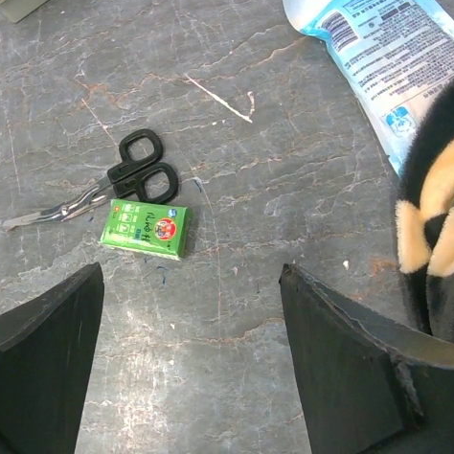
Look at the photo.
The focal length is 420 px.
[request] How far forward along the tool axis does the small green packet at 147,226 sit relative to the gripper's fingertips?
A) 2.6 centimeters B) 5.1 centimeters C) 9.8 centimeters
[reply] C
